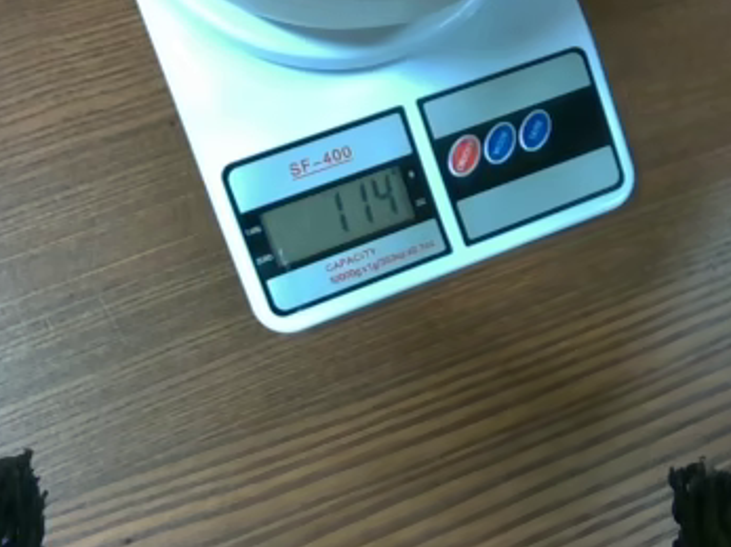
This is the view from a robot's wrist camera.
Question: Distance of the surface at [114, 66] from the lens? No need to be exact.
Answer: 25 cm.

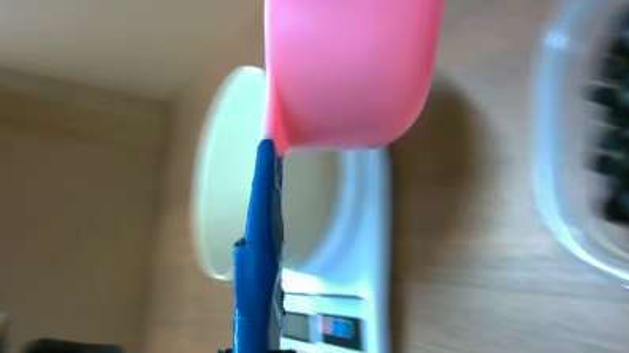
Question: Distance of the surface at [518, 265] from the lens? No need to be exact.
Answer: 28 cm.

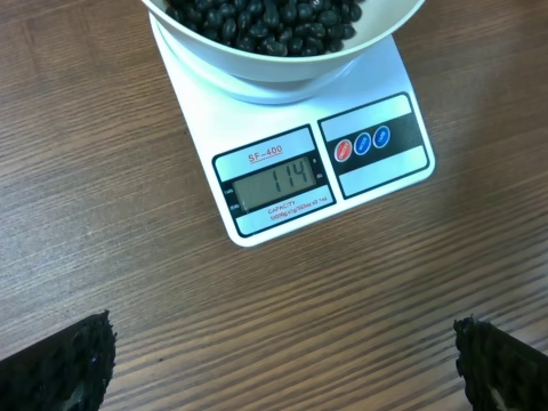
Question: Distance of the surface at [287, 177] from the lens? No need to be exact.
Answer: 24 cm.

